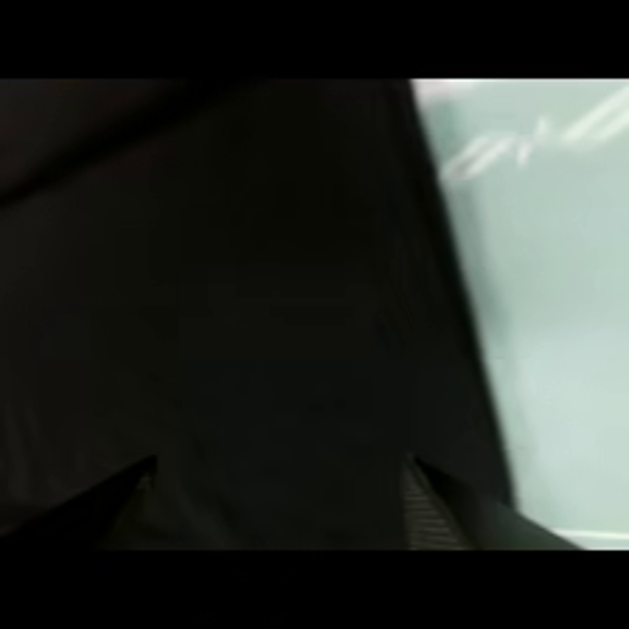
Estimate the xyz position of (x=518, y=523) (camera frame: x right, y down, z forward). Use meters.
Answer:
(0.055, 0.039, 0.144)

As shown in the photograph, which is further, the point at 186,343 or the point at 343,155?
the point at 186,343

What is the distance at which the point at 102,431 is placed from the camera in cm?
35.5

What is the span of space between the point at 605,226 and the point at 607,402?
0.053 meters

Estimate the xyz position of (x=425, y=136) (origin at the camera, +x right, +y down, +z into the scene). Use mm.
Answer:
(45, -63, 190)

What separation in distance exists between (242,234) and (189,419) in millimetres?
102

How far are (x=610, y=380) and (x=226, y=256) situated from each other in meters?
0.142

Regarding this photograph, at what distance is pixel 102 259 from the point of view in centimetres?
30.2

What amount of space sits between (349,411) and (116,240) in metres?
0.132

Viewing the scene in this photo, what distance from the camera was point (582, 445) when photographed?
19.7cm

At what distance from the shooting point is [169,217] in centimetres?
26.5

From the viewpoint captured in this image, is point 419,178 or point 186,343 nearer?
point 419,178

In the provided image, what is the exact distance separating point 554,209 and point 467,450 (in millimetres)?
86

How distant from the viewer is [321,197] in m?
0.218

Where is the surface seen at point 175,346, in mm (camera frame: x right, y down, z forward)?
(-44, -1, 292)

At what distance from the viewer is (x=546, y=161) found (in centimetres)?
17.2

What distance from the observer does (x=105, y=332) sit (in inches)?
12.64

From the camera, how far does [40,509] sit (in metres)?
0.434

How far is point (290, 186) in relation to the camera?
0.224 m

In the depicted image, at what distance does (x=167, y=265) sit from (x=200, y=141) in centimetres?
5.8

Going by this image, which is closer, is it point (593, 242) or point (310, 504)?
point (593, 242)
